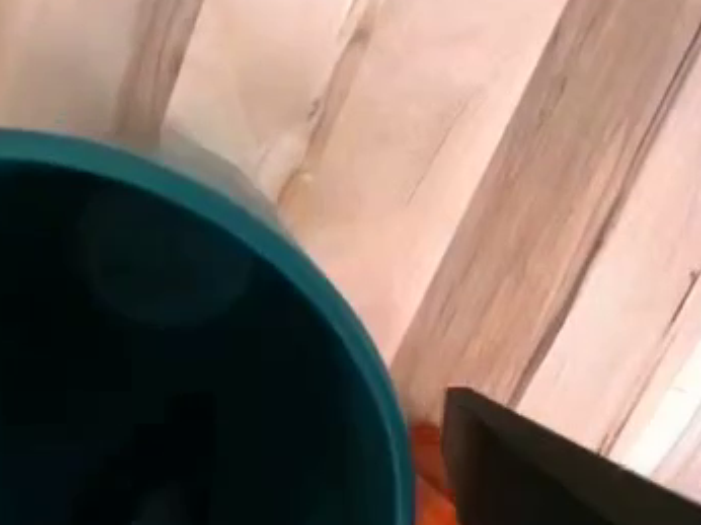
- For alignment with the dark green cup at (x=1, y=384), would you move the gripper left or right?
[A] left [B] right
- A
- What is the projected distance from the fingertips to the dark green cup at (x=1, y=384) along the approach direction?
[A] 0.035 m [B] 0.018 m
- A
